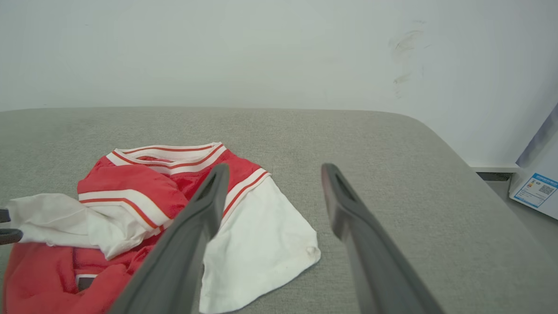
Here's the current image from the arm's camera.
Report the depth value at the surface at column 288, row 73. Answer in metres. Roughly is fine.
Looks like 0.64 metres.

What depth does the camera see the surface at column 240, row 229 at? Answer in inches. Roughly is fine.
Looks like 10 inches.

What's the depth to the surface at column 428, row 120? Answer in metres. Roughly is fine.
0.72 metres from the camera.

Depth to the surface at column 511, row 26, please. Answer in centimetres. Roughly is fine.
It's roughly 57 centimetres from the lens.

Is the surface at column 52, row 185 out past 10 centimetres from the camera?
Yes.

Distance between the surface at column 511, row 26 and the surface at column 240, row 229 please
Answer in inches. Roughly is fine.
Roughly 32 inches in a straight line.

